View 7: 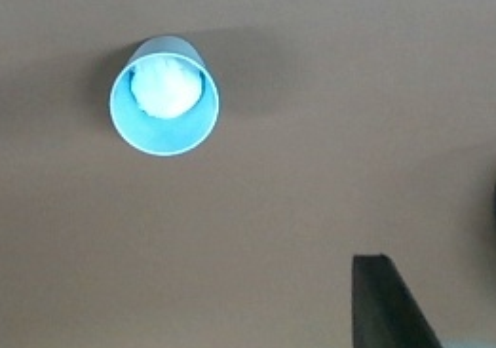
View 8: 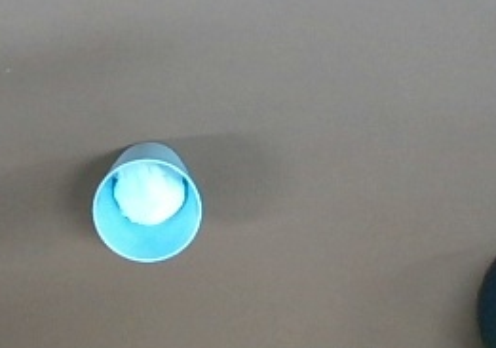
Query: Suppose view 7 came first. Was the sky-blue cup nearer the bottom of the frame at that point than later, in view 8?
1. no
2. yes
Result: 1
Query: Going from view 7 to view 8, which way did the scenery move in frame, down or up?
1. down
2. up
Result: 1
